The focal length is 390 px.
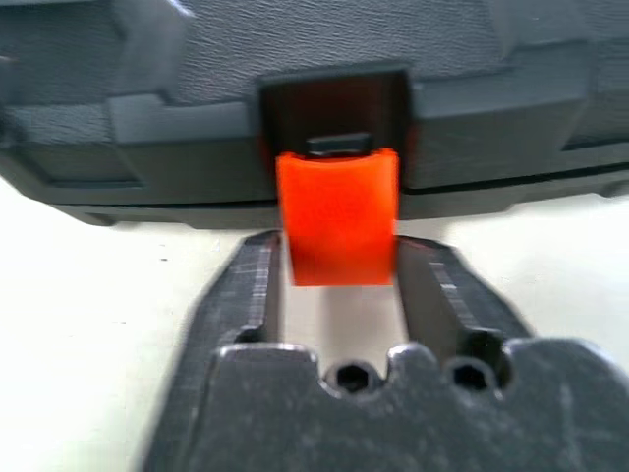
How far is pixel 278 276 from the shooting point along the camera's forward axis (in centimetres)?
8.4

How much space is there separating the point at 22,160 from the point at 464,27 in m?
0.12

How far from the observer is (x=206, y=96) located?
87 millimetres

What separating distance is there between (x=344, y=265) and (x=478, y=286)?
0.04 metres

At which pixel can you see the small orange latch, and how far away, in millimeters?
(338, 215), 94 millimeters

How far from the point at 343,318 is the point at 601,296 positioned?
0.08 m

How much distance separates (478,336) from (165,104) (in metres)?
0.08

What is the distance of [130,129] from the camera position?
0.09 metres

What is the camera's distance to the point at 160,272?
0.14 metres

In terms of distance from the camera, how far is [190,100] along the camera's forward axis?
0.09m

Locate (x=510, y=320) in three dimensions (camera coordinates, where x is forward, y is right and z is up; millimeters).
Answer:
(65, 34, -15)

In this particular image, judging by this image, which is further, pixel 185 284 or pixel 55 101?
pixel 185 284

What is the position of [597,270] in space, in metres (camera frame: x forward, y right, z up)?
(0.116, 0.088, -0.011)

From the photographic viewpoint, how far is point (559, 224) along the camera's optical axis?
4.86 inches

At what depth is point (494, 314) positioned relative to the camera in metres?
0.07

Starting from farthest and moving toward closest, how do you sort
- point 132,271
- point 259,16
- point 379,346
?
1. point 132,271
2. point 379,346
3. point 259,16

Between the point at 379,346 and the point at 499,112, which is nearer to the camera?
the point at 499,112

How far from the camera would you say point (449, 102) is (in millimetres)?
81
